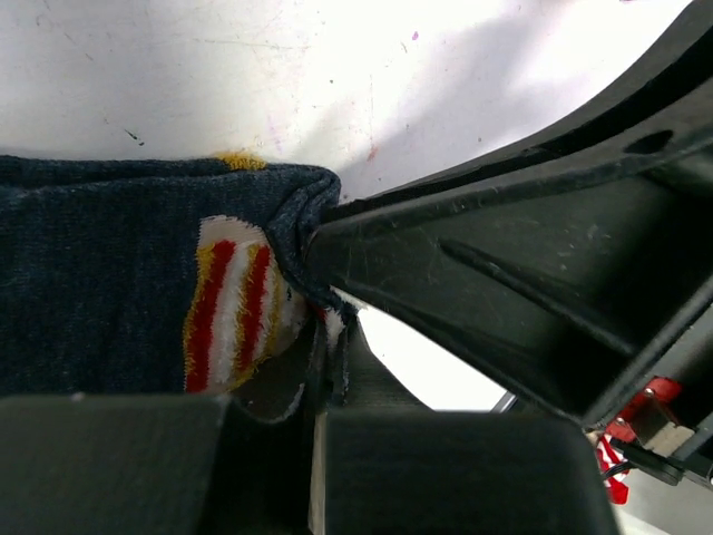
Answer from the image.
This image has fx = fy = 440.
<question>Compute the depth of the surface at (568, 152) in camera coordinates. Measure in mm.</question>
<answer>about 111 mm</answer>
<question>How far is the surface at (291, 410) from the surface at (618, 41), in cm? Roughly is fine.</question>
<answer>about 33 cm</answer>
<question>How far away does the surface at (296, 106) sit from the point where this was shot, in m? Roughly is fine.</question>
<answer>about 0.12 m</answer>
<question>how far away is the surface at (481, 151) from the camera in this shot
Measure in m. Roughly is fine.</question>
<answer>about 0.20 m</answer>
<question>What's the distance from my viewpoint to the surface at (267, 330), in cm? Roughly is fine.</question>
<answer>about 13 cm</answer>
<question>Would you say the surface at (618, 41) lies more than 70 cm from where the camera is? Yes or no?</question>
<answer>no</answer>
